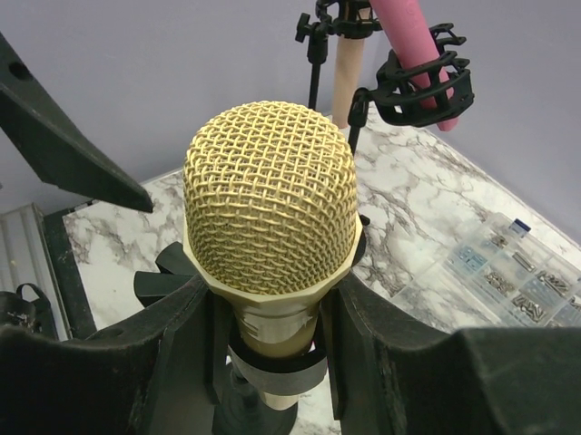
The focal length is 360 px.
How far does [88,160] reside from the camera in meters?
0.166

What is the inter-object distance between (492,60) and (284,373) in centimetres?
66.3

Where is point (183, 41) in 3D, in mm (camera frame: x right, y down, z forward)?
(-169, -277, 548)

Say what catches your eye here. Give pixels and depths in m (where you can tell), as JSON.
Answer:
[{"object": "gold mesh-headed microphone", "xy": [267, 227]}, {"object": "pink mic", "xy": [413, 35], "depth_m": 0.304}, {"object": "box", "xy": [508, 272], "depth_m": 0.541}, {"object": "clip", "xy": [272, 367], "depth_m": 0.119}]

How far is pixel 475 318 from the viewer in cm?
50.4

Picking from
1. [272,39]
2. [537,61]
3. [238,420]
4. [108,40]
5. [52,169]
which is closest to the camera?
[52,169]

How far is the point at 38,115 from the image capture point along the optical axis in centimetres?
15.7

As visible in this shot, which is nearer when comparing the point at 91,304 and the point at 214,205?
the point at 214,205

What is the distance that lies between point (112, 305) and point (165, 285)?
39.4 centimetres

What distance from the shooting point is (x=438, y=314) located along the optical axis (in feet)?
1.663

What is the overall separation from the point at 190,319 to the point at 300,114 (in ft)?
0.181

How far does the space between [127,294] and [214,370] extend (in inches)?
18.38

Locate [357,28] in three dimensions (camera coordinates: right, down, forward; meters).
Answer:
(0.073, -0.216, 0.400)

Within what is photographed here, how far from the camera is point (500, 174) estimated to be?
668 mm

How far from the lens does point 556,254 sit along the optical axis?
55.2 cm

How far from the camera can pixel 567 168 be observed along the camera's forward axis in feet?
1.842

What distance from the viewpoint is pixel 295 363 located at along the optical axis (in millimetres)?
121

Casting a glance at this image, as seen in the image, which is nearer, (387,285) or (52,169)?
(52,169)
